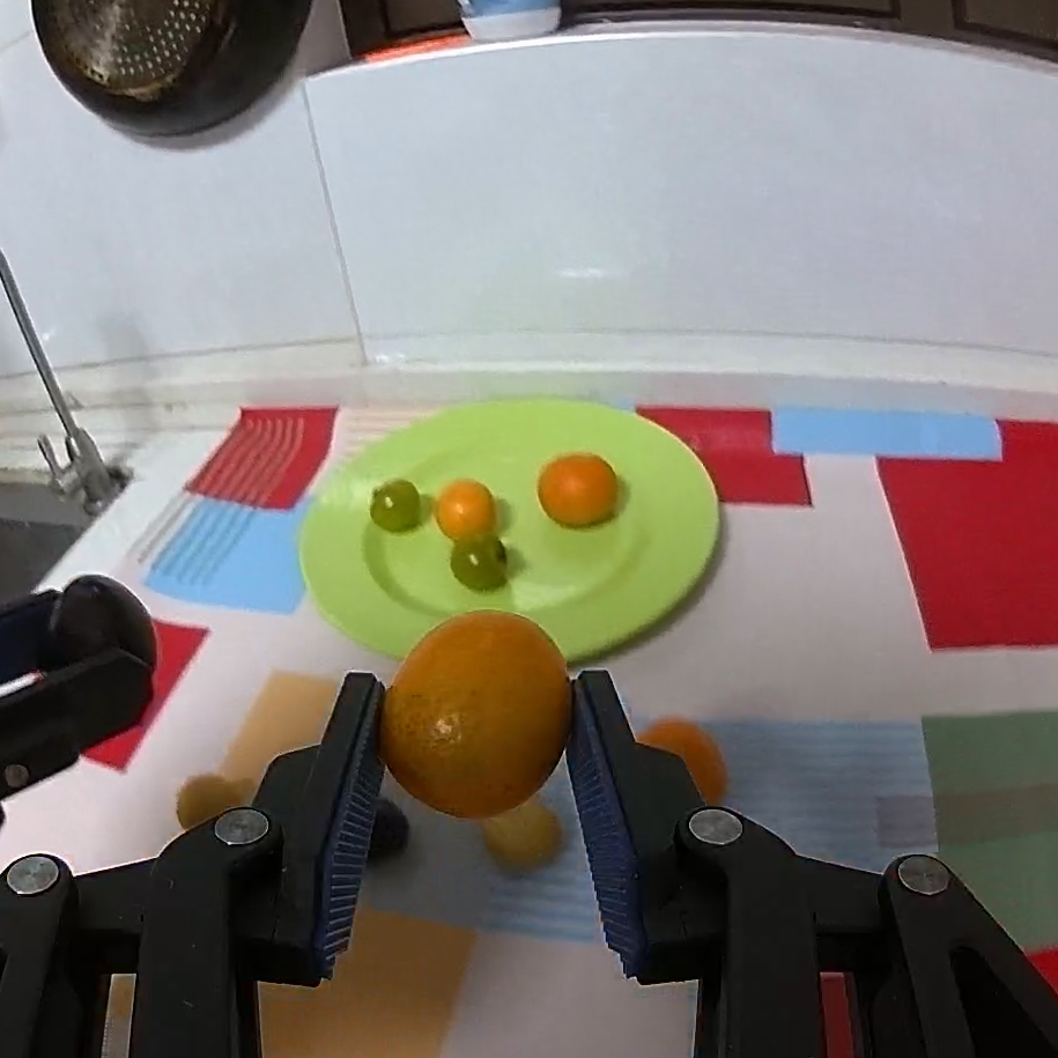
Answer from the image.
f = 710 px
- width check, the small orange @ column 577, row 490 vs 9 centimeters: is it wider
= nope
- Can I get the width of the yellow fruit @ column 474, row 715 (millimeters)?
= 28
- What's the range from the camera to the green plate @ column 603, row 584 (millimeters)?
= 336
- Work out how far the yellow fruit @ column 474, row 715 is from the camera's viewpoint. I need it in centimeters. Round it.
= 10
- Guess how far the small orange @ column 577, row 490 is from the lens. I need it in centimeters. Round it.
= 36
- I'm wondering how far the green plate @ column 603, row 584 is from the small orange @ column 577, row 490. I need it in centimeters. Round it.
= 5
